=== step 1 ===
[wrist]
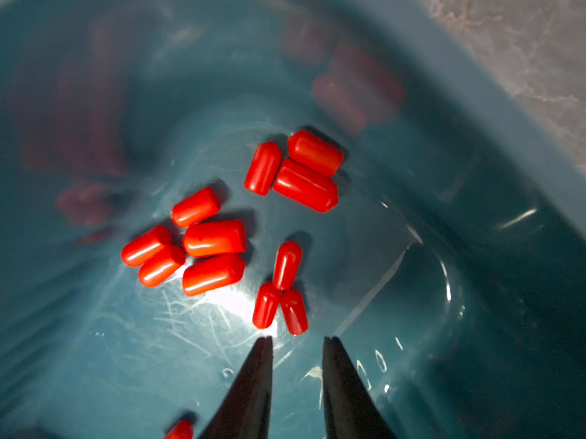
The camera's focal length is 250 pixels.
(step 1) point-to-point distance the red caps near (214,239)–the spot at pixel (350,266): 5.7 cm
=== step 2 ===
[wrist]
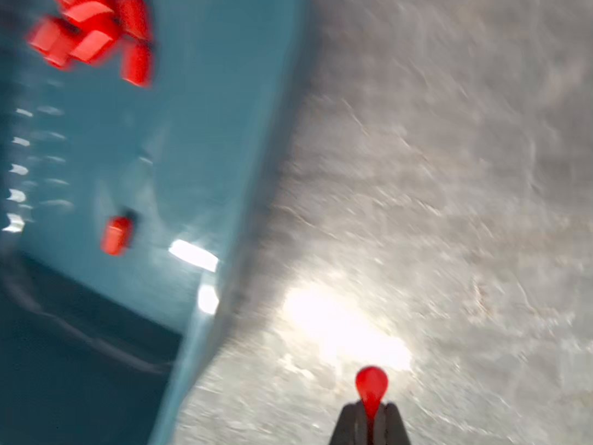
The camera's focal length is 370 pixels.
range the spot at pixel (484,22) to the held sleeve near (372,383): 14.6 cm
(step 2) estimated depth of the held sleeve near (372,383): 9.1 cm
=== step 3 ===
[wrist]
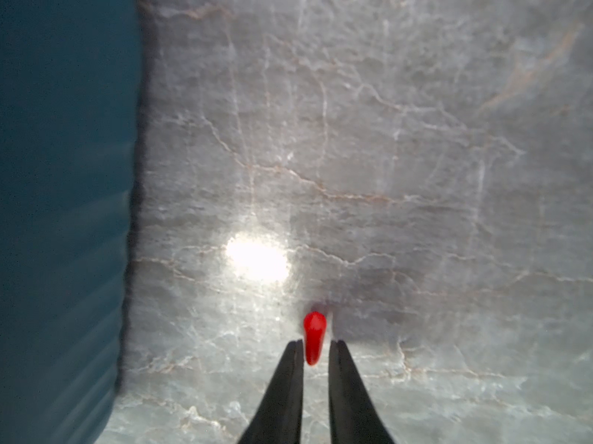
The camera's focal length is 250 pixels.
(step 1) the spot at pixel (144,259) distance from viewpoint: 9.6 cm
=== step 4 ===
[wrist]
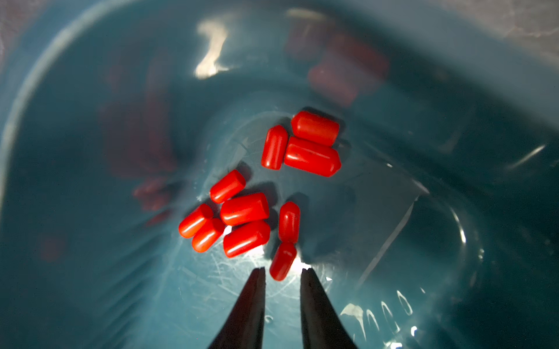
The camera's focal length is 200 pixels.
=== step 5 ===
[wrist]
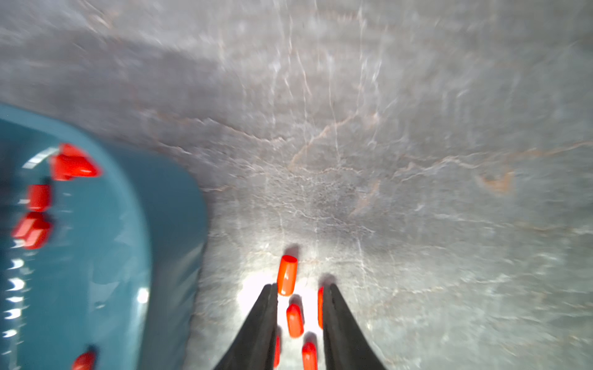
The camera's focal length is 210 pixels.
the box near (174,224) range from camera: 9.5 cm
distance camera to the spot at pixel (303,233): 13.6 cm
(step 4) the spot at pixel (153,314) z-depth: 12.2 cm
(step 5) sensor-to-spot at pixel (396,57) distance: 12.7 cm
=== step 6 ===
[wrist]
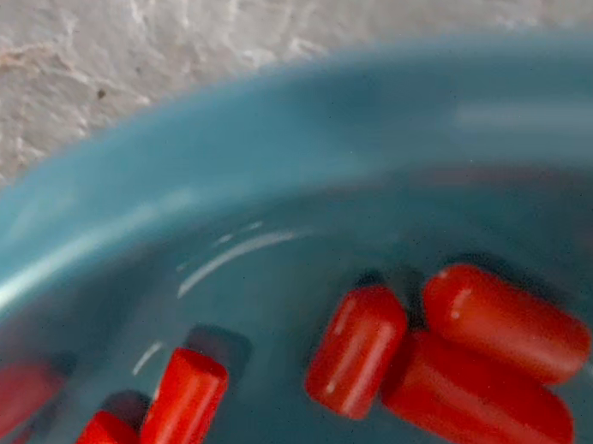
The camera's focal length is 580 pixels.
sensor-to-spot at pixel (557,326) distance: 9.1 cm
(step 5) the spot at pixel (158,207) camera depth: 8.6 cm
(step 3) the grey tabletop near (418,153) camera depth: 7.4 cm
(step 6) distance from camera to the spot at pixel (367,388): 9.0 cm
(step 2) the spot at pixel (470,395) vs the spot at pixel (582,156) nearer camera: The spot at pixel (582,156)
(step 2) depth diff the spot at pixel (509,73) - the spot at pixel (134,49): -4.5 cm
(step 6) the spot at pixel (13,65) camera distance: 8.8 cm
